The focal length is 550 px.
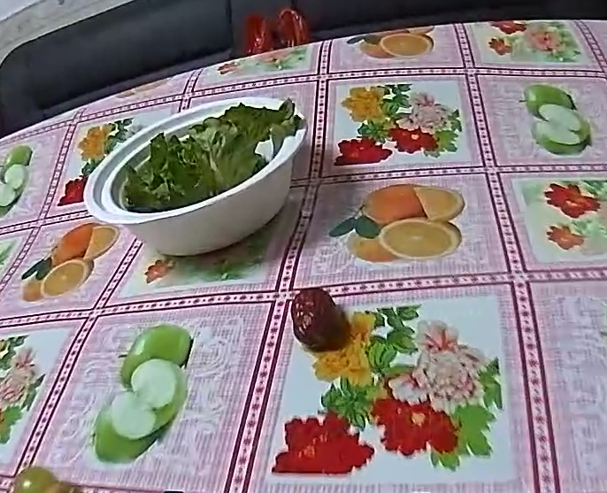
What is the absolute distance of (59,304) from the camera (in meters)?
0.344

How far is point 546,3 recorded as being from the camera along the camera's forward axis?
1200 millimetres

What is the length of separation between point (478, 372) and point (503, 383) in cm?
1.3

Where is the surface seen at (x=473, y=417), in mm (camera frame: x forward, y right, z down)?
(206, 70, 67)

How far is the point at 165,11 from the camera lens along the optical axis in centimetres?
139.1

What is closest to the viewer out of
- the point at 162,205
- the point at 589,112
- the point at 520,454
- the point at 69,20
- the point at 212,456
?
the point at 520,454

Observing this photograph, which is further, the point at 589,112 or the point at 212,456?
the point at 589,112

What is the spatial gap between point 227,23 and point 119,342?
4.077 feet

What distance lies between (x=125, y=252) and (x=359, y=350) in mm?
205

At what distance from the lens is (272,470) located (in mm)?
207

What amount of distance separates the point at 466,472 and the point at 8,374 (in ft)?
0.890

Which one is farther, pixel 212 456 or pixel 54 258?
pixel 54 258

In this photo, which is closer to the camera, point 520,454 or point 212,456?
point 520,454

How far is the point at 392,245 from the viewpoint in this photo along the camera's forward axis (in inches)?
12.05

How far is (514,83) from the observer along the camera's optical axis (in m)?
0.413

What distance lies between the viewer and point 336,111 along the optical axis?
1.411 ft

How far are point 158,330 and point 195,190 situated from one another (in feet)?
0.295

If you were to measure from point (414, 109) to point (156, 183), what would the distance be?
0.674 ft

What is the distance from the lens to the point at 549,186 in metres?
0.328

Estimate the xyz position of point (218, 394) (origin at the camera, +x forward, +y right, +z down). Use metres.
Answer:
(0.246, -0.040, 0.068)

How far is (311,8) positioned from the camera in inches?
50.42

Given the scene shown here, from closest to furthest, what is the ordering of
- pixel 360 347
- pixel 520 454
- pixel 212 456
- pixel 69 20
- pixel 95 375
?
pixel 520 454 → pixel 212 456 → pixel 360 347 → pixel 95 375 → pixel 69 20

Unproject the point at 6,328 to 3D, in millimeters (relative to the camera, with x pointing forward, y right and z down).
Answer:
(339, -208, 49)
